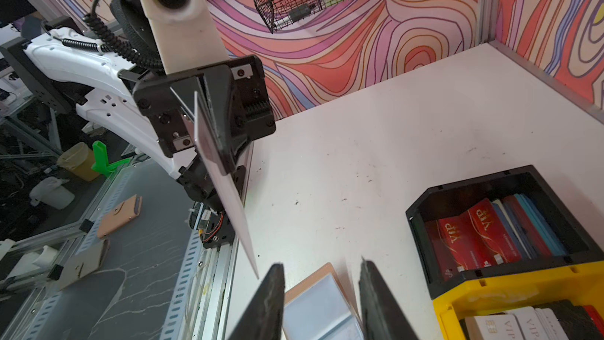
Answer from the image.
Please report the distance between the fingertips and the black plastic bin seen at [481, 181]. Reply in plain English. About 0.350m from the black plastic bin seen at [481, 181].
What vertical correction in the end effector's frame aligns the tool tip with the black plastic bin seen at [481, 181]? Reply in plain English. The up/down offset of the black plastic bin seen at [481, 181] from the tool axis, in the gripper frame, is 0.130m down.
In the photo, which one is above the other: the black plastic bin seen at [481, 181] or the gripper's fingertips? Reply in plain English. In the photo, the black plastic bin seen at [481, 181] is above the gripper's fingertips.
